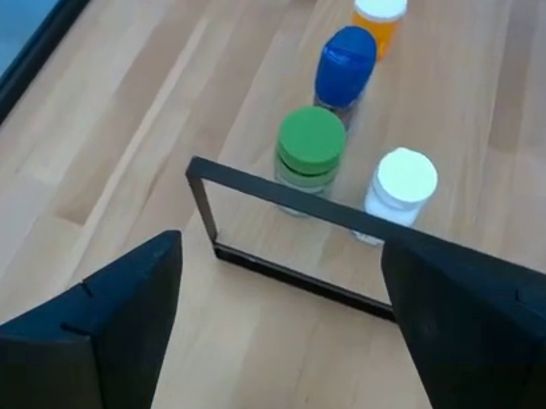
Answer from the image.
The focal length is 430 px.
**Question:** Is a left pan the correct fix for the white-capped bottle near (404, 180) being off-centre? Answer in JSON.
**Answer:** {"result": "no"}

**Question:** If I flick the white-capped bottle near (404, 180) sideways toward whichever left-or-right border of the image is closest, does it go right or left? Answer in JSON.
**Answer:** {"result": "right"}

